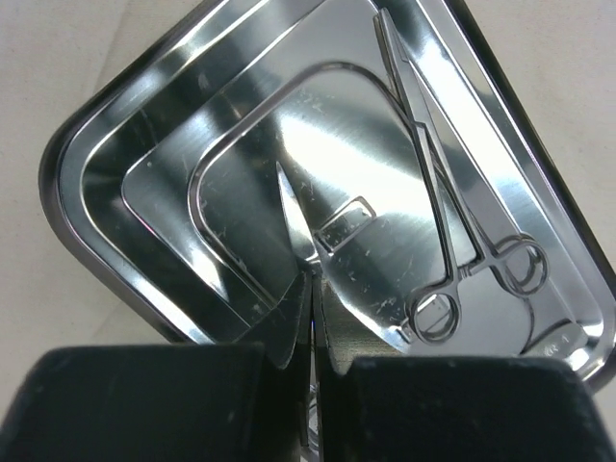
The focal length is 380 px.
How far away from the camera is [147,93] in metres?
0.130

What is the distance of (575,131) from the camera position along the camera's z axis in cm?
16.3

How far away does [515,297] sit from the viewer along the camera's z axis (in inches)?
6.92

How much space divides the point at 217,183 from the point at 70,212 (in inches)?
2.08

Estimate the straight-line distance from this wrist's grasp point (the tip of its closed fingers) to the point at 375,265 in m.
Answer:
0.029

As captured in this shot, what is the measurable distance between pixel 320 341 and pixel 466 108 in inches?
4.50

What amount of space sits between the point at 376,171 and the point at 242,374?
12.6cm

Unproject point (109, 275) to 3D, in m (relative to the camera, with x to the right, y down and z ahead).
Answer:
(-0.079, 0.015, 0.143)

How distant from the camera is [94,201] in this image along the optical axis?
0.446 feet

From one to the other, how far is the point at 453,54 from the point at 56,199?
155 millimetres

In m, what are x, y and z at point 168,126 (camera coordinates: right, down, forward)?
(-0.052, -0.039, 0.133)

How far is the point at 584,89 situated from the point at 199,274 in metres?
0.178

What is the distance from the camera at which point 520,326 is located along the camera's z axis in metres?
0.181

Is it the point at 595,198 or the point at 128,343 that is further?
the point at 595,198

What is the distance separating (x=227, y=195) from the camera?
142 millimetres

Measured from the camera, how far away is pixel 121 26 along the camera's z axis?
0.126 meters

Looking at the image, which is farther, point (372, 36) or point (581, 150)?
point (581, 150)

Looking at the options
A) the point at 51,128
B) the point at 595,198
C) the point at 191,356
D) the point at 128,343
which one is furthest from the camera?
the point at 595,198

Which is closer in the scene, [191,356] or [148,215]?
[191,356]

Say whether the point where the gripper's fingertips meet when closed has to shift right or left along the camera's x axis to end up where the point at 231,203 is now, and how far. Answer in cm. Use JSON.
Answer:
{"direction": "left", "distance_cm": 3.0}

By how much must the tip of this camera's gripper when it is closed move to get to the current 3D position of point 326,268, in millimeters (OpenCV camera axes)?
(6, -5, 5)

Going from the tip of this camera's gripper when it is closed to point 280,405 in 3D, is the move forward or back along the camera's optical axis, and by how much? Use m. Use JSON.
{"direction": "back", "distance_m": 0.099}

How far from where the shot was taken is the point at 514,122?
152mm

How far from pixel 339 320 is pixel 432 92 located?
3.91 inches

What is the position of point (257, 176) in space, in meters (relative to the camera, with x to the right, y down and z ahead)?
(-0.022, -0.023, 0.142)

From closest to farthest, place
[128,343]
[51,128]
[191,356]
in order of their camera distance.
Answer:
[191,356], [51,128], [128,343]

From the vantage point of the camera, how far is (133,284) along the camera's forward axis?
14.5 cm
